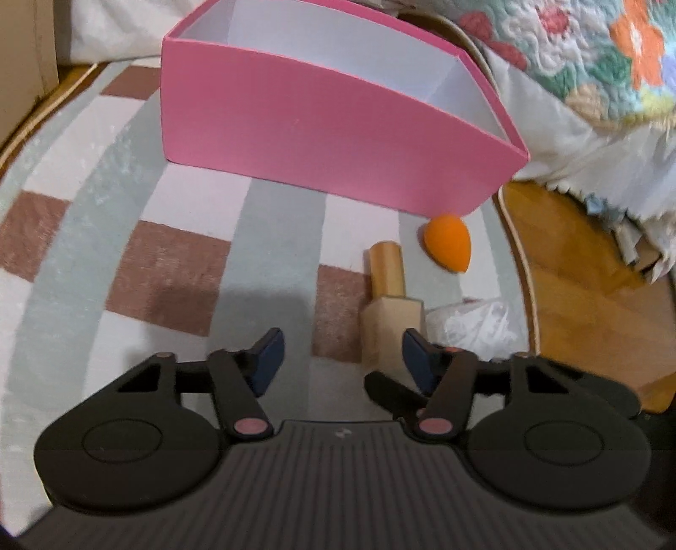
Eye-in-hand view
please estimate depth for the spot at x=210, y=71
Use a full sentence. Relative to the camera, the spot at x=210, y=71 sits at a depth of 15.1 centimetres.
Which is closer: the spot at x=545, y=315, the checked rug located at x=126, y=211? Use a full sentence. The nearer to the camera, of the spot at x=545, y=315 and the checked rug located at x=126, y=211, is the checked rug located at x=126, y=211.
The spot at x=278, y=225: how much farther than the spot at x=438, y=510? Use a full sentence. Seen from the camera, the spot at x=278, y=225 lies further off than the spot at x=438, y=510 by about 18.7 centimetres.
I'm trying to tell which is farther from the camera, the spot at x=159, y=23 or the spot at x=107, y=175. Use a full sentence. Between the spot at x=159, y=23 and the spot at x=107, y=175, the object deeper in the scene is the spot at x=159, y=23.
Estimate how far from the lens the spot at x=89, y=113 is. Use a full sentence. Looking through the camera, the spot at x=89, y=113 is about 20.4 centimetres away.
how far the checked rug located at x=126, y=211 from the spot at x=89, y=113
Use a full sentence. A straight line from the checked rug located at x=126, y=211 to the spot at x=89, y=113 would be 14.2 centimetres long.
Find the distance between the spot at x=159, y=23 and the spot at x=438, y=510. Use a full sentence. Measured point to point, the spot at x=159, y=23 and the spot at x=438, y=510 are 44.1 centimetres apart.
